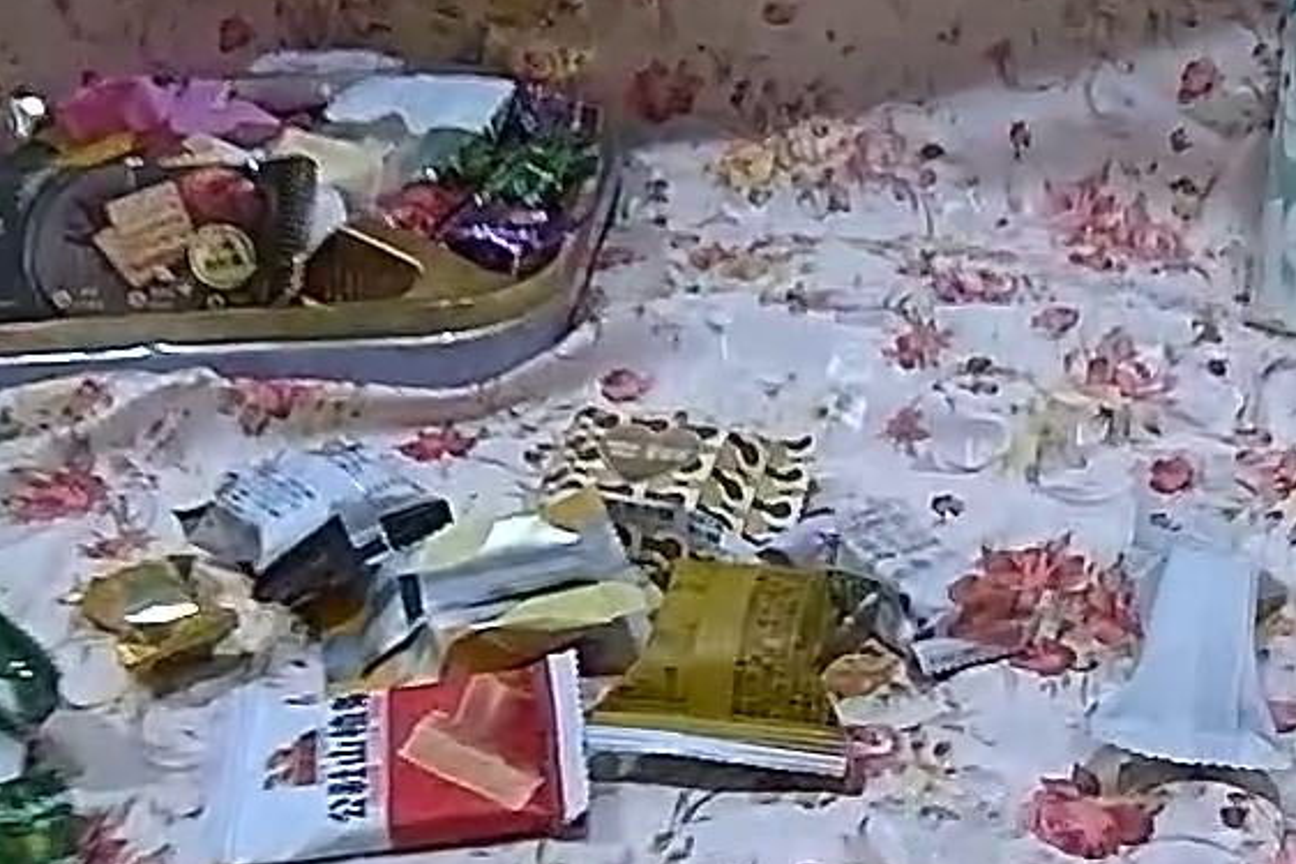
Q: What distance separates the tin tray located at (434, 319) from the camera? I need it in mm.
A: 478
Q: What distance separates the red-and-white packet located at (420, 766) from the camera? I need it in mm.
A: 347
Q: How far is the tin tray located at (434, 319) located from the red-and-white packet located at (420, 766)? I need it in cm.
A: 17.0
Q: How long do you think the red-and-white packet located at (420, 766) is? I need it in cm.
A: 7.9
